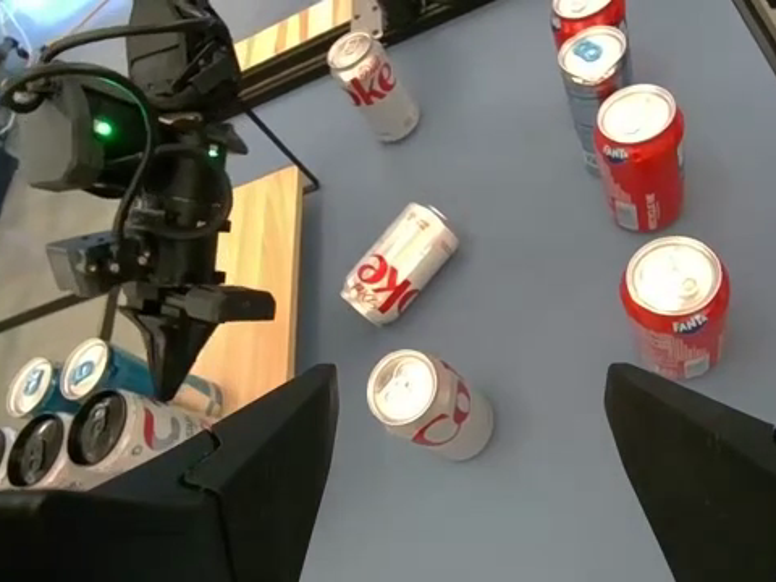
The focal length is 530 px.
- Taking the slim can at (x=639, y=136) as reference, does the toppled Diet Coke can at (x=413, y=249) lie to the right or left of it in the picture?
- left
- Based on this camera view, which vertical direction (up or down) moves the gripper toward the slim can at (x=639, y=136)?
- up
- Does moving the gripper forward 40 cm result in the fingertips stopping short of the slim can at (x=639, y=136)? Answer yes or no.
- no
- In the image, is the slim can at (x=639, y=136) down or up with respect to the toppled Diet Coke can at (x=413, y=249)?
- up
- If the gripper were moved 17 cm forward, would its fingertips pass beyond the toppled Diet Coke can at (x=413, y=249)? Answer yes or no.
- no
